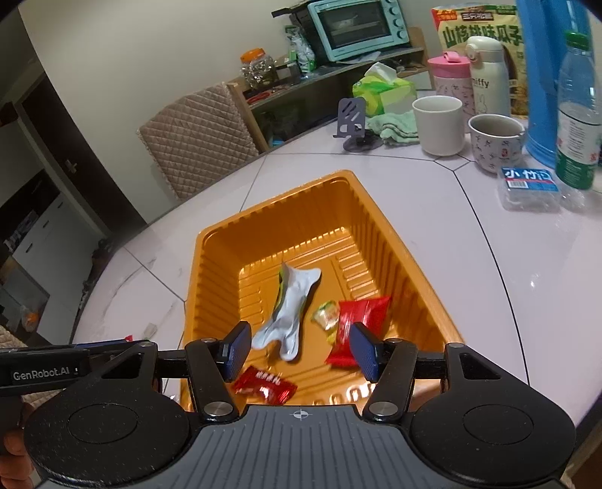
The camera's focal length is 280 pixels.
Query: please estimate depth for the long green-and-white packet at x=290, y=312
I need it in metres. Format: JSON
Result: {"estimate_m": 0.273}
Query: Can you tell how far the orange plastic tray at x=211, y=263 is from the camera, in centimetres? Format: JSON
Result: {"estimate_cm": 33.4}
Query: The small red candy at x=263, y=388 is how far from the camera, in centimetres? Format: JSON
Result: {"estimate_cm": 23.5}
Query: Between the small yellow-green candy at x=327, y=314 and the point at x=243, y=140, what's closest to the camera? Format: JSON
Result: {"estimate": "small yellow-green candy at x=327, y=314"}
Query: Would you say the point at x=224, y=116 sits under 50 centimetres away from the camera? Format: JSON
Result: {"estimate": false}
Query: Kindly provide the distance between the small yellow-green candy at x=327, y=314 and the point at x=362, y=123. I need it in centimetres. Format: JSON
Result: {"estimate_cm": 35.9}
